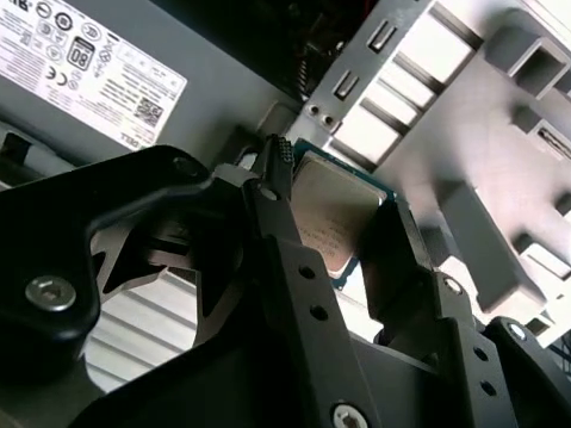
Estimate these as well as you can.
| depth to the surface at x=97, y=241 (inches) | 3 |
| range to the surface at x=171, y=384 (inches) | 3 |
| depth at the surface at x=178, y=30 (inches) | 8 |
| the surface at x=258, y=422 depth (inches) | 3 |
| which nearer the surface at x=278, y=258 vs the surface at x=473, y=44 | surface at x=278, y=258 |
| distance from the surface at x=178, y=30 to the surface at x=258, y=422 (inches) | 7 |
| range the surface at x=473, y=44 to the surface at x=140, y=396 (inches) | 14 |
